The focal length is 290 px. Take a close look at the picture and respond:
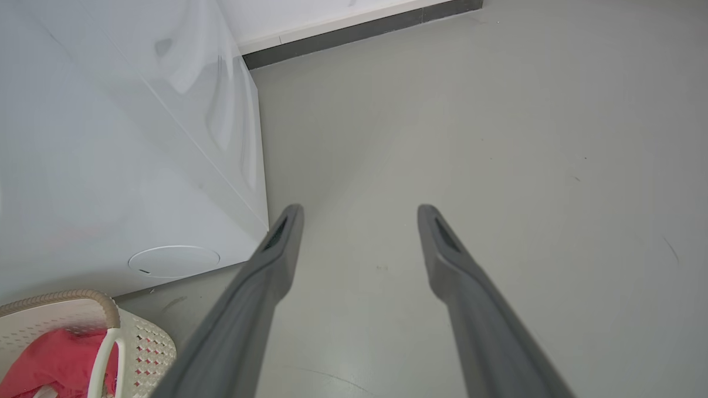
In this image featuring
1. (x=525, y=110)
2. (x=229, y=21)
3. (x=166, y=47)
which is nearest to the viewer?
(x=166, y=47)

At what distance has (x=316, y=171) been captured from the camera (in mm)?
581

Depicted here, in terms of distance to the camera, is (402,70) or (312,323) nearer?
(312,323)

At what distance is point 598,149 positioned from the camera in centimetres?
51.9

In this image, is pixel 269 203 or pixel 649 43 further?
pixel 649 43

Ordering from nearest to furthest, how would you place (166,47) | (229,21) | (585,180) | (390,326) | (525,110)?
(166,47)
(390,326)
(585,180)
(525,110)
(229,21)

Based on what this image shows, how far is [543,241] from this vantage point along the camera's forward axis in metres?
0.447

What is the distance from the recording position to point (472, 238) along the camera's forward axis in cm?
46.5

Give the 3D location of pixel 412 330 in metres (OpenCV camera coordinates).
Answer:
(0.083, 0.186, 0.408)

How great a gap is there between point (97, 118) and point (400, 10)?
2.498ft

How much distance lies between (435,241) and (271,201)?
0.499 metres

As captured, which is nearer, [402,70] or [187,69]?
[187,69]

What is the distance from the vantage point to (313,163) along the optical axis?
593 mm

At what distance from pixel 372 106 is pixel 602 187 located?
0.463 meters

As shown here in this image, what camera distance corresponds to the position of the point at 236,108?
1.674ft

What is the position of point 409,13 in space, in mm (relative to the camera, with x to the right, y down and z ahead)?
(149, -504, 768)

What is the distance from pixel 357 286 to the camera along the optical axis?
450 millimetres

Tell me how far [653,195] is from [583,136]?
150mm

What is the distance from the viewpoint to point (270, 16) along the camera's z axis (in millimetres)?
713

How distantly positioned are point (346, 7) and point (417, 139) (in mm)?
421

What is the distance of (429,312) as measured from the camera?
417 millimetres

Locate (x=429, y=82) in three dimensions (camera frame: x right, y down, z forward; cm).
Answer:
(17.7, -27.5, 67.3)

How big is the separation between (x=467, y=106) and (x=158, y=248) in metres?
0.613
